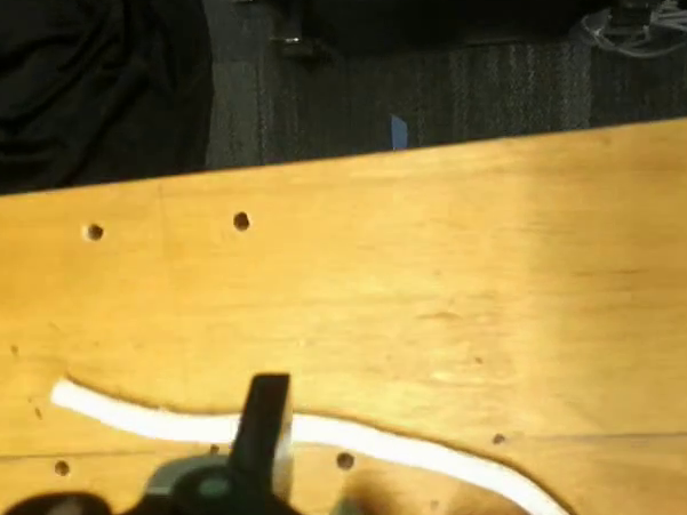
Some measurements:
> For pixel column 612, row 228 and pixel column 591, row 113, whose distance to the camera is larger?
pixel column 591, row 113
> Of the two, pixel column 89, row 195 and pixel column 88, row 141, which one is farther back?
pixel column 88, row 141
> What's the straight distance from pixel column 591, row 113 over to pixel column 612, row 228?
about 0.913m
